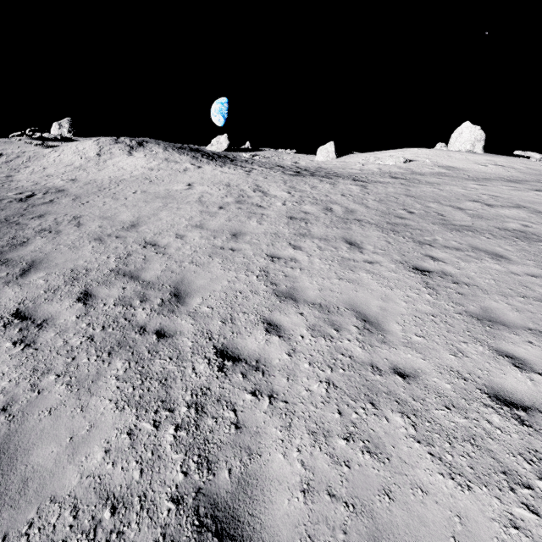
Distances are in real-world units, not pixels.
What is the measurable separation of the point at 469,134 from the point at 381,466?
37.1 m

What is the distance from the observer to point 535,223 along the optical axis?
35.8ft

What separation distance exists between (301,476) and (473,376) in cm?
313

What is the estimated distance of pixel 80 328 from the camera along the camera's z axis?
4.96 metres

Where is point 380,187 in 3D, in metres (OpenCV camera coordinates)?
(7.27, -5.53, 17.97)

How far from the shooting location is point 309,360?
14.6 feet

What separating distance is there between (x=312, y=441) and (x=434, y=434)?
5.04ft

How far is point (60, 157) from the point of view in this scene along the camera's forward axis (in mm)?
24656

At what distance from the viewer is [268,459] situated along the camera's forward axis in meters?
3.08

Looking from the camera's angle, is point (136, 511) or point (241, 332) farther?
point (241, 332)

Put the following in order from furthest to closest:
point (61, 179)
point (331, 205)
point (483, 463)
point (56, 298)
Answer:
point (61, 179), point (331, 205), point (56, 298), point (483, 463)

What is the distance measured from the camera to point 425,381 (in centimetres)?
409

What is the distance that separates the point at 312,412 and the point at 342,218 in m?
9.38

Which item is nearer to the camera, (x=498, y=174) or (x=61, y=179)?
(x=61, y=179)

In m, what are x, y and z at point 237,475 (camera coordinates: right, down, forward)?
(-0.36, 2.21, 2.93)

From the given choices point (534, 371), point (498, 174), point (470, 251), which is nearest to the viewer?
point (534, 371)

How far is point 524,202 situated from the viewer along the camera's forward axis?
45.6 feet

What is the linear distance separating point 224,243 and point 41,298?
493cm

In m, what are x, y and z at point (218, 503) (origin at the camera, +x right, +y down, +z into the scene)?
(-0.53, 2.32, 2.71)

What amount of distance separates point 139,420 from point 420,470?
3.37 meters

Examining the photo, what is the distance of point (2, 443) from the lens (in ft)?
10.2

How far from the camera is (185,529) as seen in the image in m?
2.52
